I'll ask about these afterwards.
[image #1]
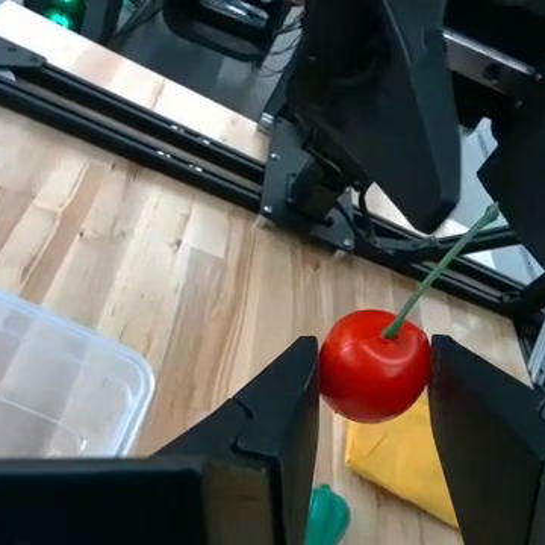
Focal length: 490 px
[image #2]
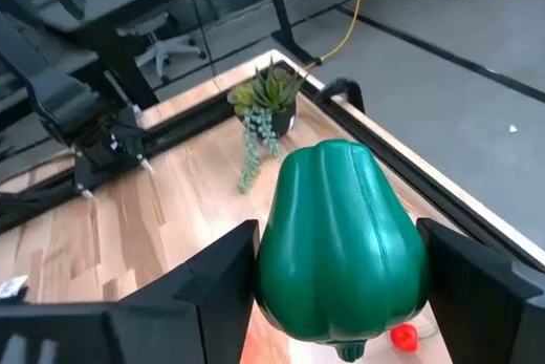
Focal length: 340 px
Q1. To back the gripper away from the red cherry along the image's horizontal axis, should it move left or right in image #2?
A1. left

